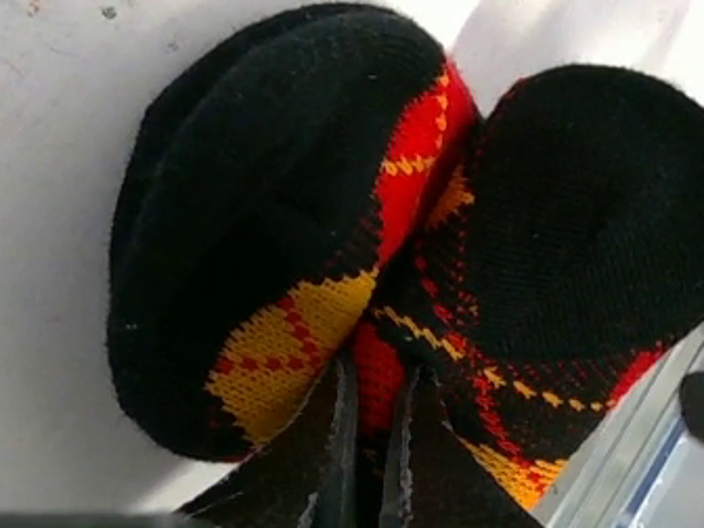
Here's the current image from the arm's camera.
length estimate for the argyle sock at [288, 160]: 67mm
